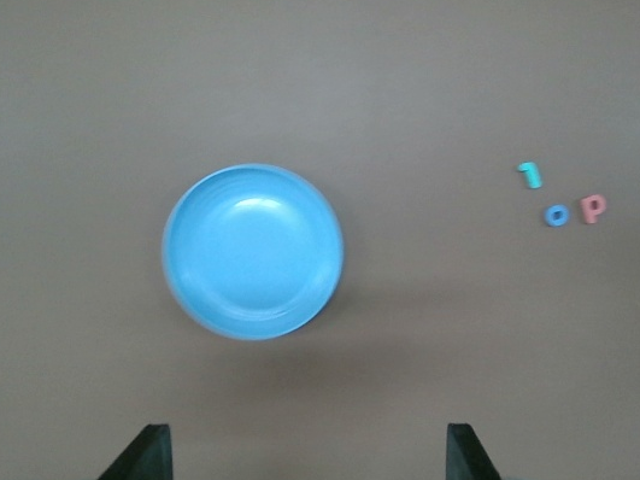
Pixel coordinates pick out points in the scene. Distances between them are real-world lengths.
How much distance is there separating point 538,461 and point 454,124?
0.44 meters

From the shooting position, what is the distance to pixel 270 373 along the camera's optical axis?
567 mm

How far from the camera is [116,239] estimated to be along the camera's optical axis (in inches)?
21.67

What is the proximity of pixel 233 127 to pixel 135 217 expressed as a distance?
0.504 feet

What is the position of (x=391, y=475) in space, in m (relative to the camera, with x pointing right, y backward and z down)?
(0.091, -0.579, 0.301)

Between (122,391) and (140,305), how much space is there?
0.11 m

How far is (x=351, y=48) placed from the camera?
529mm

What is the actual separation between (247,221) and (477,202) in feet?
0.89

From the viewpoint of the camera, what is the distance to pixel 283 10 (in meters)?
0.53

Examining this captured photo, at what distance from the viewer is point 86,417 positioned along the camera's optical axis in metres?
0.57

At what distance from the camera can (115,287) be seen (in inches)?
21.89

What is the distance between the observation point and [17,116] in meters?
0.54

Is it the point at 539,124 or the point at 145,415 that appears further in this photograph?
the point at 145,415

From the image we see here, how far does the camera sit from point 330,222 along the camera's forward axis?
524 millimetres

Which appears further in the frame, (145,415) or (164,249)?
(145,415)

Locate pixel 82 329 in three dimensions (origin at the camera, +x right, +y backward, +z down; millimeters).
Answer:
(-282, -561, 107)

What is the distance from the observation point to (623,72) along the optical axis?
53.0 cm

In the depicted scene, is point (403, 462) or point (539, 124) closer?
point (539, 124)

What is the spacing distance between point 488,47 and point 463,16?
0.147 ft

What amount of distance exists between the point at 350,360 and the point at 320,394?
5.8cm

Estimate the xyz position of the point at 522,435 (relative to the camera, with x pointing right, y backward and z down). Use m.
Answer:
(0.259, -0.574, 0.250)
